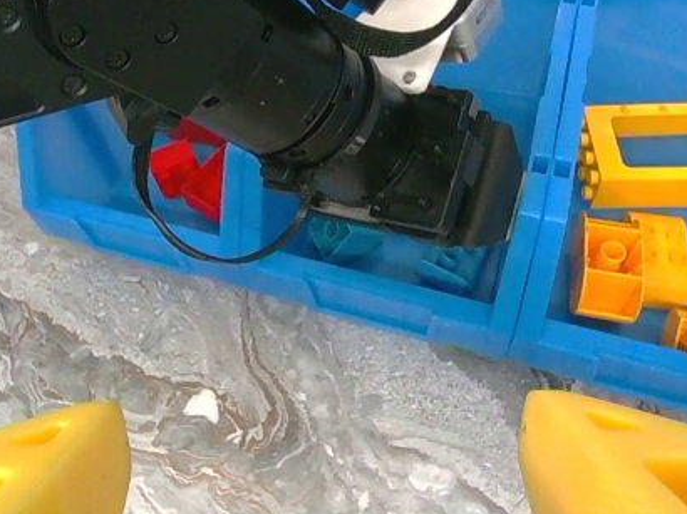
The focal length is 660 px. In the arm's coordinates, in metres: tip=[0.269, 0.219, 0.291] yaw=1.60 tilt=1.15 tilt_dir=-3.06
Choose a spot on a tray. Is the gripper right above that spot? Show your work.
Tray: pixel (448, 310)
Spot straight below the gripper: below the image
Gap right in the image ≈ 0.041 m
Gap up in the image ≈ 0.135 m
Image right, in the arm's axes = (cos(yaw), sin(yaw)) = (cos(1.60), sin(1.60)) = (-0.029, 1.000)
Image up, in the arm's axes = (-sin(yaw), cos(yaw)) = (-1.000, -0.029)
Move = gap right × image right + gap up × image up = 0.041 × (-0.029, 1.000) + 0.135 × (-1.000, -0.029) = (-0.136, 0.037) m
New position = tip + move = (0.269, 0.219) + (-0.136, 0.037) = (0.133, 0.256) m
Length of the move = √((-0.136)² + 0.037²) = 0.141 m
Lined up (within 0.02 m)? 0.141 ≥ 0.02, so no
